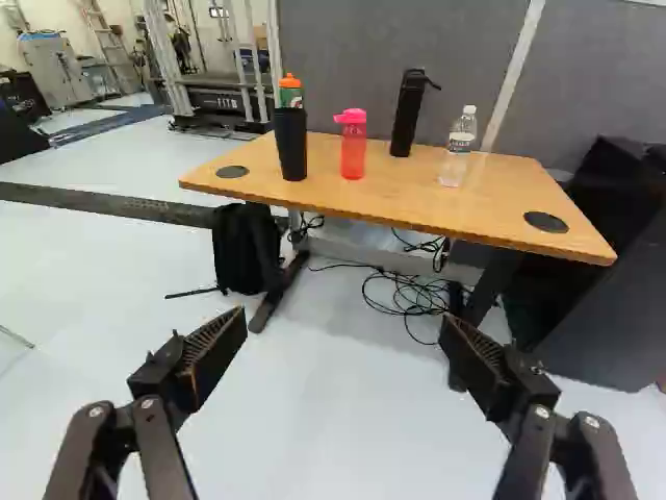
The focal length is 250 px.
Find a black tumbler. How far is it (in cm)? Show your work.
Pixel: (289, 120)
Endpoints: (277, 144), (306, 144)
Apparent size = 306 − 277 = 29 px
Real size ≈ 7.3 cm
Depth = focal length × real size / apparent size = 250 × 7.3 / 29 = 62.9 cm
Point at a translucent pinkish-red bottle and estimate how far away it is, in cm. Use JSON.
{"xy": [352, 119], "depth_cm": 61.0}
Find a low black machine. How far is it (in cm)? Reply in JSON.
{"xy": [177, 379], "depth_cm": 11.3}
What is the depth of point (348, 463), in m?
0.77
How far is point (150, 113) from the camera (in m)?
4.07
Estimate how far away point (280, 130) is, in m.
0.60
